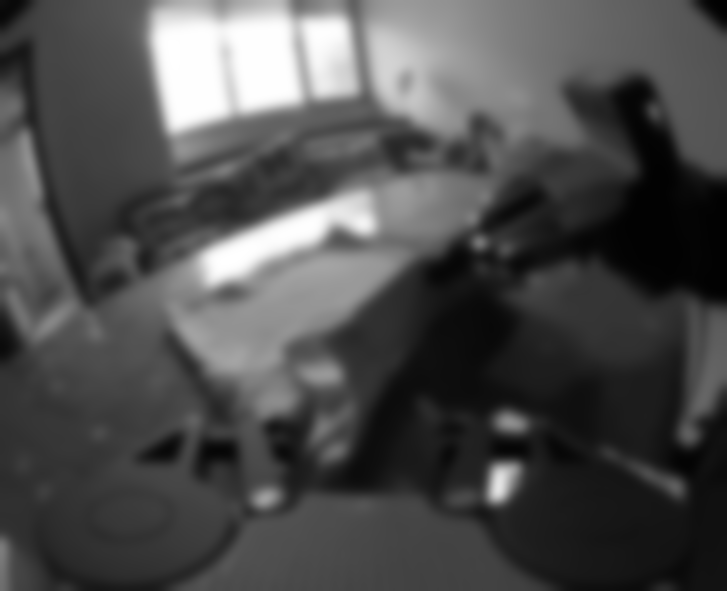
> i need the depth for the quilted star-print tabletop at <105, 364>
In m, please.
0.307 meters
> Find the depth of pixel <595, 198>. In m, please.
0.157 meters
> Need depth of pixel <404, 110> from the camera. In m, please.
2.576 meters
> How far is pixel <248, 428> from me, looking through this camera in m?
0.094 meters
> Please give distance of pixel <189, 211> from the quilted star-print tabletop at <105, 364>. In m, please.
1.499 meters
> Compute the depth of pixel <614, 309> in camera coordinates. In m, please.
0.275 meters
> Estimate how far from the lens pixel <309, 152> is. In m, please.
1.996 meters
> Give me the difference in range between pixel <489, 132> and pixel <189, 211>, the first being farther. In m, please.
0.504 meters
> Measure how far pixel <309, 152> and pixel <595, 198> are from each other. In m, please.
2.162 meters
